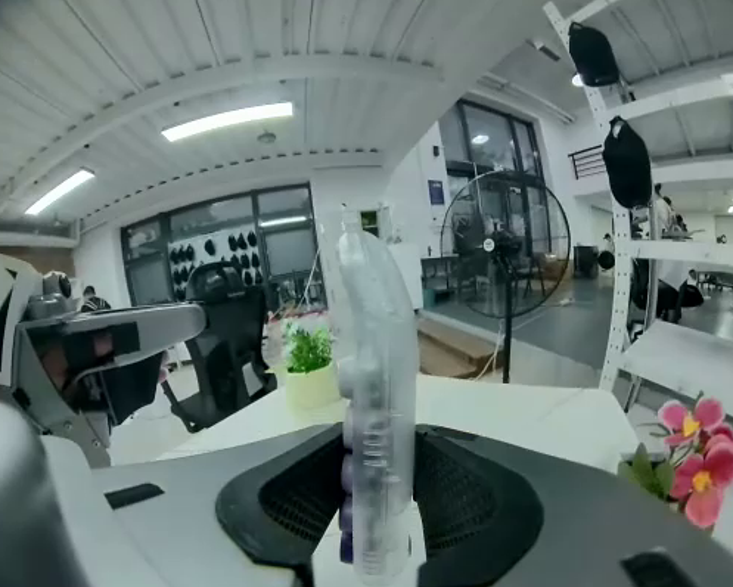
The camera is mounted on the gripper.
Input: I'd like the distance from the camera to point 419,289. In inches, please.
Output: 129.2
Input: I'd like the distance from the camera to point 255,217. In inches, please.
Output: 132.8
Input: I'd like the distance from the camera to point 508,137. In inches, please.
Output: 174.7
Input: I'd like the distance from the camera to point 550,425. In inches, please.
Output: 9.3
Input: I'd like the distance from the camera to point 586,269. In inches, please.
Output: 156.2
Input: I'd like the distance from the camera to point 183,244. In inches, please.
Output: 123.5
